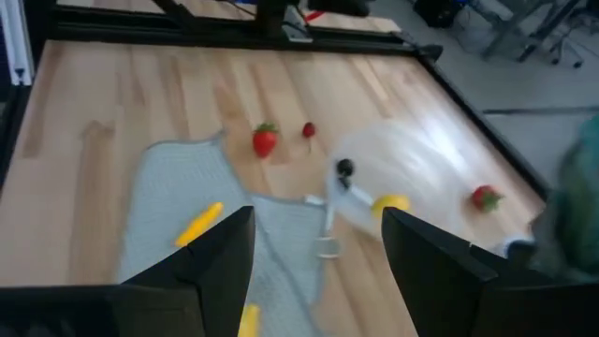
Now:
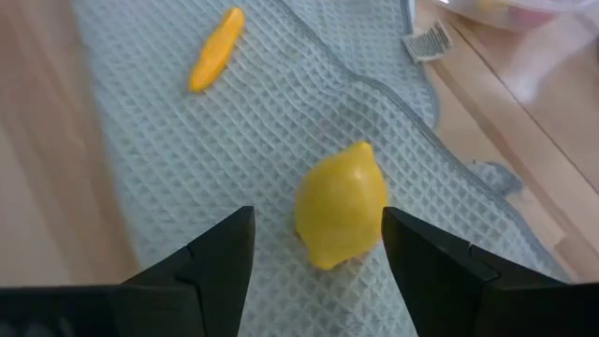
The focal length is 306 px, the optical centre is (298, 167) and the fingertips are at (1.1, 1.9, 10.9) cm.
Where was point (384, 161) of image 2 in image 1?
[270, 319]
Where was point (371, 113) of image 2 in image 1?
[273, 286]
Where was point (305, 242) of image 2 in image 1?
out of view
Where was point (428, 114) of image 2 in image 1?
[311, 294]
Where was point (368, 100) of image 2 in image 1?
[275, 277]
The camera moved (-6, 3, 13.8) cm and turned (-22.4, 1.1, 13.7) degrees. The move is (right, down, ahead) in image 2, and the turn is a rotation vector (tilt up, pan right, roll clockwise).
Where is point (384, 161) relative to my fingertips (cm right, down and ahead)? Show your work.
Match in image 1: (270, 319)
Lens distortion: small
With the camera's turn undone = (270, 319) rotated by (22.4, -1.1, -13.7) degrees = (287, 192)
Disparity in x = 287 - 384 = -97 px
Pixels from centre = 287 - 298 = -11 px
Depth = (focal length · move right - pixels from centre · move ahead) / disparity = (306 · (-6) - (-11) · 13.8) / (-97) = (-1836 - (-151.8)) / (-97) = -1684.2 / (-97) = 17.4 cm
Right of the camera = (x - centre x) · depth / focal length = (384 - 298) · 17.4 / 306 = 4.9 cm
Down from the camera = (y - centre y) · depth / focal length = (161 - 167) · 17.4 / 306 = -0.3 cm
Offset = (right, down, depth) - fingertips = (4.9, -0.3, 17.4) - (1.1, 1.9, 10.9) = (3.8, -2.2, 6.5) cm
If I closed now, would that point be between the fingertips? no
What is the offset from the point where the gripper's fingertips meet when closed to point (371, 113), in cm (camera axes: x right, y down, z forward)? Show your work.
Match in image 1: (273, 286)
Lens distortion: small
With the camera's turn undone = (273, 286) rotated by (22.4, -1.1, -13.7) degrees = (282, 165)
Disparity in x = 282 - 371 = -89 px
Pixels from centre = 282 - 298 = -16 px
Depth = (focal length · move right - pixels from centre · move ahead) / disparity = (306 · (-6) - (-16) · 13.8) / (-89) = (-1836 - (-220.8)) / (-89) = -1615.2 / (-89) = 18.1 cm
Right of the camera = (x - centre x) · depth / focal length = (371 - 298) · 18.1 / 306 = 4.3 cm
Down from the camera = (y - centre y) · depth / focal length = (113 - 167) · 18.1 / 306 = -3.2 cm
Offset = (right, down, depth) - fingertips = (4.3, -3.2, 18.1) - (1.1, 1.9, 10.9) = (3.2, -5.1, 7.2) cm
If I closed now, would that point be between the fingertips? no
